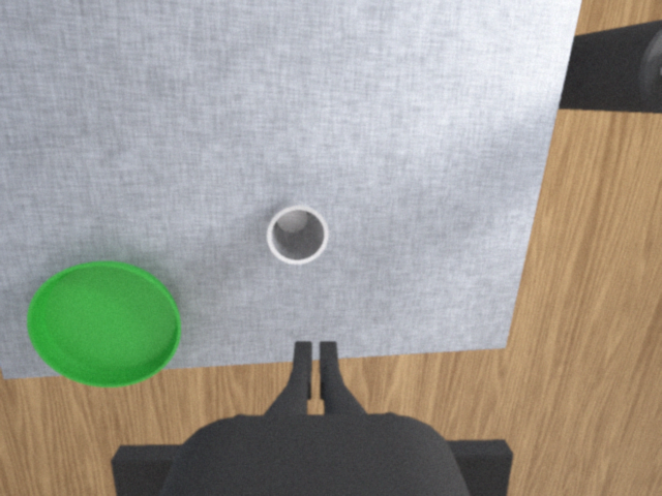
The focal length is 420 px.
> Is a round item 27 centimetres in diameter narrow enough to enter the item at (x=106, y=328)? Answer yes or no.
no
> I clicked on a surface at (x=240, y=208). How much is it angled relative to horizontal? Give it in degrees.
0
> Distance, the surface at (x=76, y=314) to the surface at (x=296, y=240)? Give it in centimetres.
22
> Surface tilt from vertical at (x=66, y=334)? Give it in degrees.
90
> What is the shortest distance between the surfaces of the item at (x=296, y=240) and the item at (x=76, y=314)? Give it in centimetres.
11
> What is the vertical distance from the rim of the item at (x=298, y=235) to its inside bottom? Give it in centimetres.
6
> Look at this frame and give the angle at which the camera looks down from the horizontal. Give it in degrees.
68
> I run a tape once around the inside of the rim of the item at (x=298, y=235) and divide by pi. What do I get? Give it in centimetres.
5
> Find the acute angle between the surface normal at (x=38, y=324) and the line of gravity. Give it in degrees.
74
